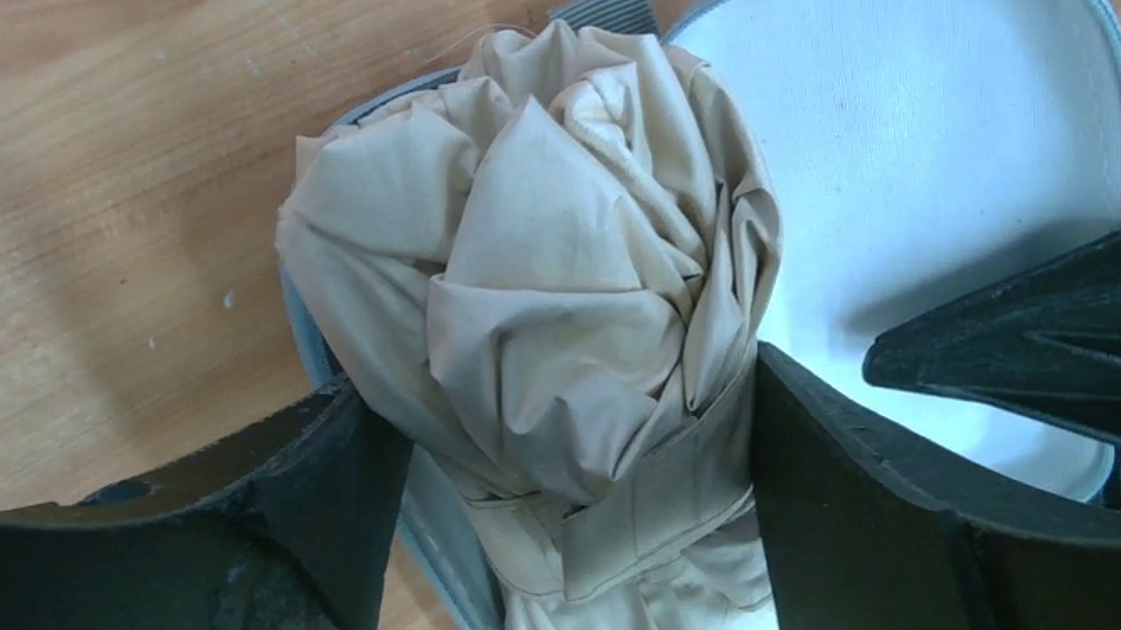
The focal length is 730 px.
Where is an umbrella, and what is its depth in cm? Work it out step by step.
Pixel: (571, 248)
Opposite edges: (331, 347), (755, 343)
Span in pixels = √((755 - 331)² + (347 - 343)²) = 424 px
Real span ≈ 6.8 cm
Depth = focal length · real span / span in pixels = 730 · 6.8 / 424 = 11.7 cm
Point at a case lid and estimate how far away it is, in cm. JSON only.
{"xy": [940, 130], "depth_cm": 14.4}
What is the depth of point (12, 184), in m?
0.12
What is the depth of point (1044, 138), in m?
0.15
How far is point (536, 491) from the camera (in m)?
0.12
